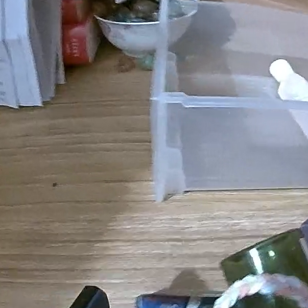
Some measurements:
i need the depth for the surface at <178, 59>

About 0.296 m.

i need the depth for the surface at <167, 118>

About 0.149 m.

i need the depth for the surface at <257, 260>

About 0.116 m.

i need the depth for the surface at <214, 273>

About 0.160 m.

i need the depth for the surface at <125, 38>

About 0.292 m.

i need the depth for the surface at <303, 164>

About 0.178 m.

